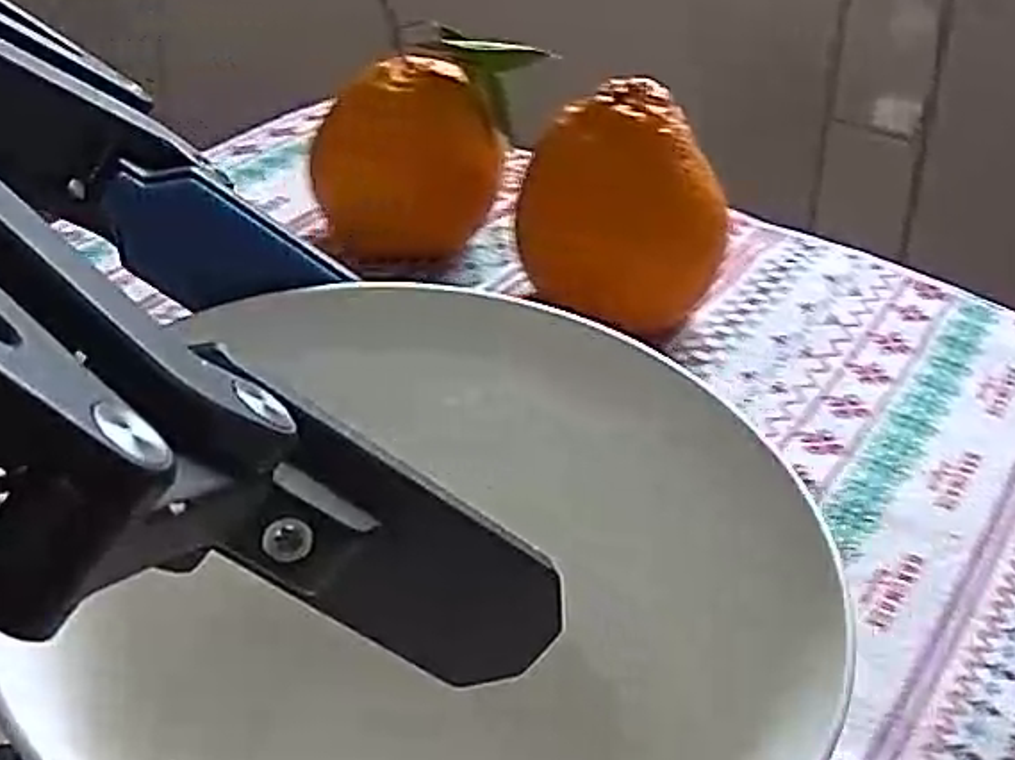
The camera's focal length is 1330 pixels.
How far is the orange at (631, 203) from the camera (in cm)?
48.1
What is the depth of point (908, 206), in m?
1.063
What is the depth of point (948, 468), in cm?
43.6
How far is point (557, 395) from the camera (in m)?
0.185
